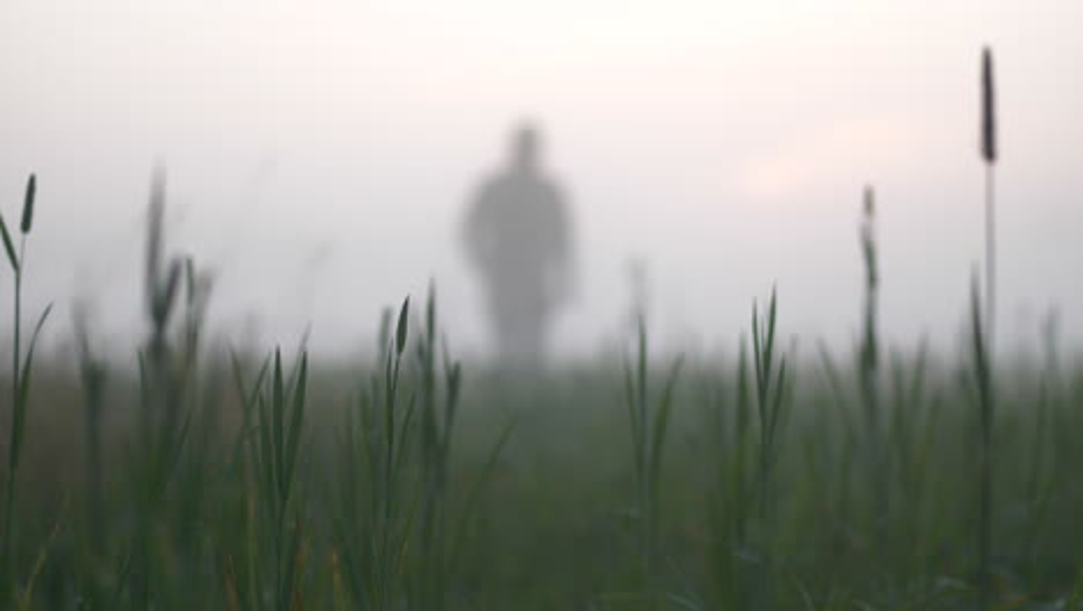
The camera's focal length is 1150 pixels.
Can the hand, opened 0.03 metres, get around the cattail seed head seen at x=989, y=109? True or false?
true
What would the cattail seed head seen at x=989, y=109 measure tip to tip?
0.090 metres, roughly.
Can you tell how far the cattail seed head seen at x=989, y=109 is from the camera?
0.901 metres, roughly.
